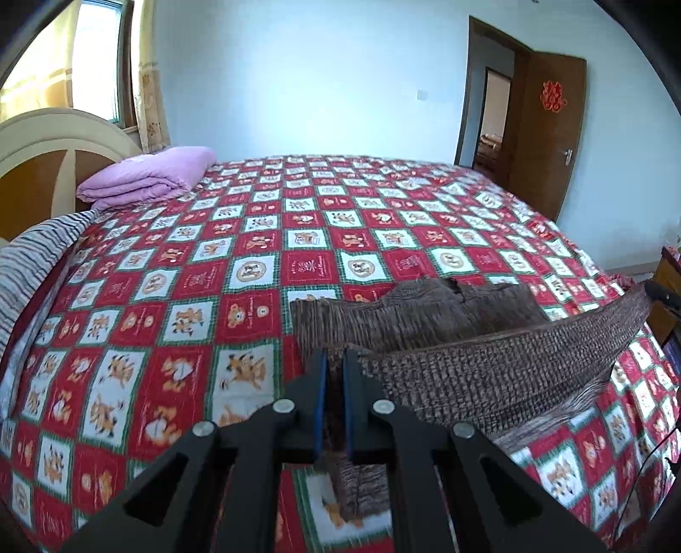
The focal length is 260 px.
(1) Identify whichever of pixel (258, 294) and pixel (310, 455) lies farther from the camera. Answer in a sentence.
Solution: The more distant is pixel (258, 294).
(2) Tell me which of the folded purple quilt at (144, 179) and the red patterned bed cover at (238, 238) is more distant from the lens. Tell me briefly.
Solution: The folded purple quilt, by depth.
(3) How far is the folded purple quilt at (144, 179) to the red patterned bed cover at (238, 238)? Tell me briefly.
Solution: Straight line: 21.3 inches.
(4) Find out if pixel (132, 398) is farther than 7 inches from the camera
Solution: Yes
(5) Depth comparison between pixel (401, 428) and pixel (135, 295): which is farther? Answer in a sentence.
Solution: Pixel (135, 295) is more distant.
